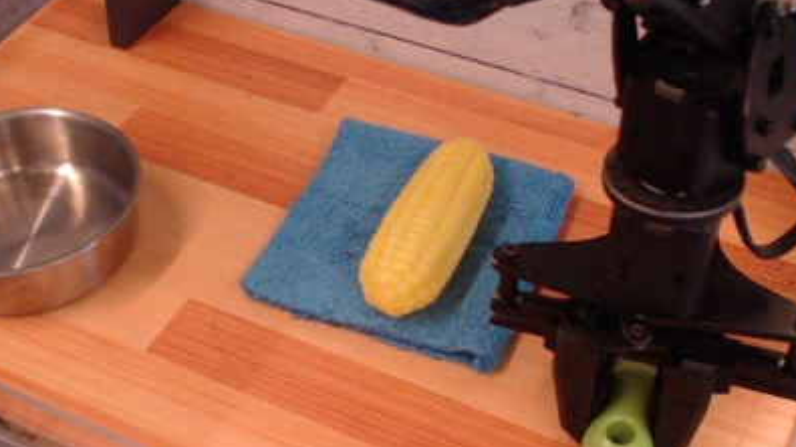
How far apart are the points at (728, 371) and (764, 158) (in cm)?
8.0
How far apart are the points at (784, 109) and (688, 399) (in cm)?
10.2
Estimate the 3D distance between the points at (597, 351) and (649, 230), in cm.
5.4
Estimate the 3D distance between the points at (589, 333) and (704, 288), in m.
0.04
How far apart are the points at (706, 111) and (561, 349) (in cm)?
10.3
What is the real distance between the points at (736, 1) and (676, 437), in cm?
16.5
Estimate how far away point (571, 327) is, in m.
0.39
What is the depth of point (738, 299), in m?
0.38
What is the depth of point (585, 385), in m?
0.40
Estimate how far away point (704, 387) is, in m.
0.38
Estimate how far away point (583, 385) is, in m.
0.40
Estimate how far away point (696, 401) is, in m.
0.39
